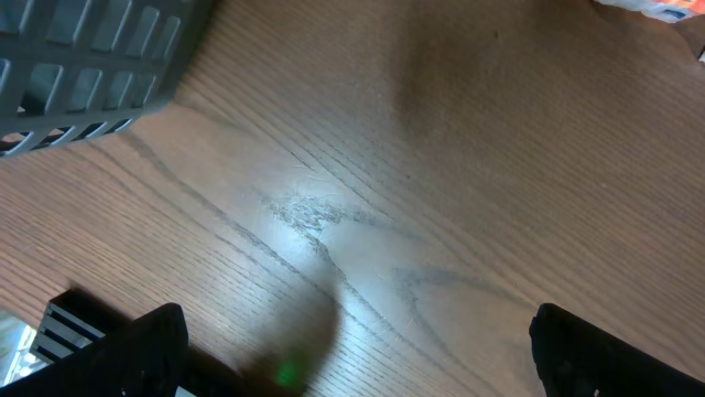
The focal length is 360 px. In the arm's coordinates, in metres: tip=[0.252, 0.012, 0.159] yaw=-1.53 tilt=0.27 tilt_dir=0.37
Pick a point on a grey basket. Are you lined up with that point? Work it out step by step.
Grey basket: at (96, 53)
Going straight down, the gripper lands at: (375, 200)
Gap right in the image ≈ -0.122 m
Gap up in the image ≈ 0.083 m
Image right, in the arm's axes = (cos(yaw), sin(yaw)) = (cos(-1.53), sin(-1.53)) = (0.041, -0.999)
Image up, in the arm's axes = (-sin(yaw), cos(yaw)) = (0.999, 0.041)
Move = gap right · image right + gap up · image up = -0.122 · (0.041, -0.999) + 0.083 · (0.999, 0.041) = (0.078, 0.125) m
New position = tip + move = (0.252, 0.012) + (0.078, 0.125) = (0.330, 0.137) m
Distance to move = √(0.078² + 0.125²) = 0.147 m
Lined up (within 0.02 m)? 0.147 ≥ 0.02, so no
